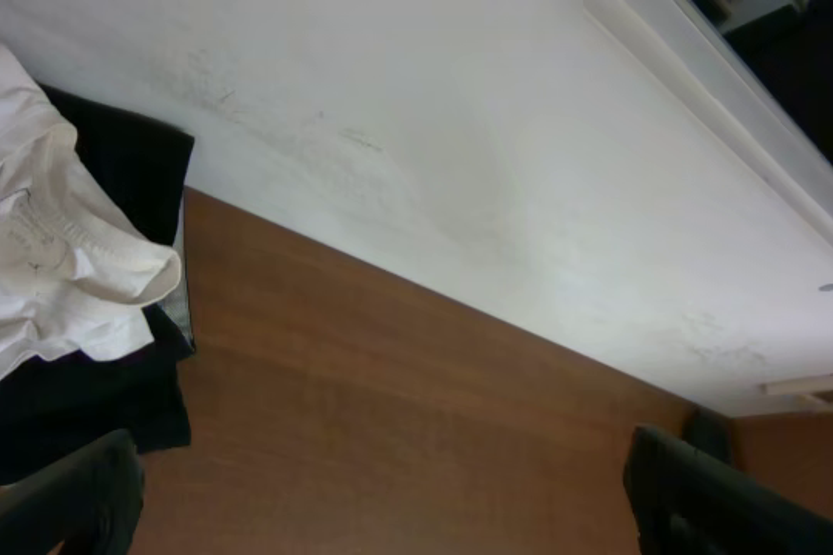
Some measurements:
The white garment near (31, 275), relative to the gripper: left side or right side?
Pretty sure it's left.
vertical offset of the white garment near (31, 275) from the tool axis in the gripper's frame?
Move the gripper 0.069 m down.
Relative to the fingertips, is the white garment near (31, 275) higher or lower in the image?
In the image, the white garment near (31, 275) appears higher than the fingertips.
